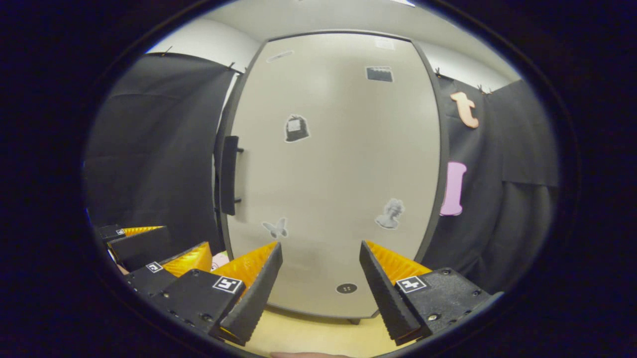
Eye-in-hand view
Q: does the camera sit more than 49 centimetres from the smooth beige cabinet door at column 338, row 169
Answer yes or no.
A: no
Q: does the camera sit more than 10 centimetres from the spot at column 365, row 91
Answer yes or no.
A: yes
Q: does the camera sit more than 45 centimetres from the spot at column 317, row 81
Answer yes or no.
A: no
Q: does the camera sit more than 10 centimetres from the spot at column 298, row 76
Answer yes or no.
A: yes
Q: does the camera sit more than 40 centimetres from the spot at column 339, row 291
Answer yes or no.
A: no
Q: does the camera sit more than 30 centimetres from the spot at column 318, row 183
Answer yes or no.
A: no
